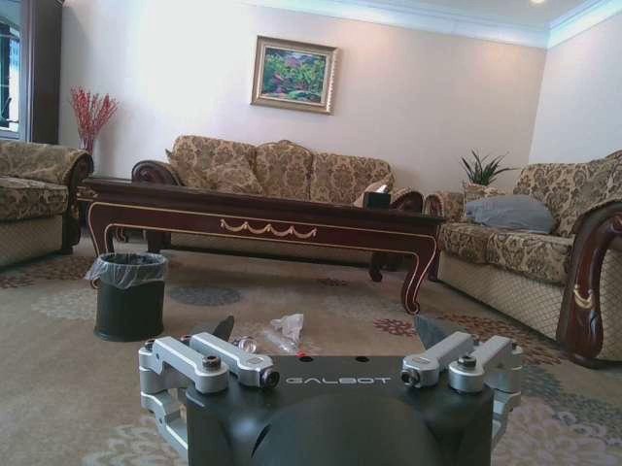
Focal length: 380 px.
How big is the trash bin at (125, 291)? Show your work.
True span ~ 32.2 cm
Endpoints: (125, 253), (125, 341)
Span in pixels = 341 - 253 = 88 px
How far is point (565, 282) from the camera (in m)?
1.577
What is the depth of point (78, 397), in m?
0.914
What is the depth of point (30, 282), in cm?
175.1
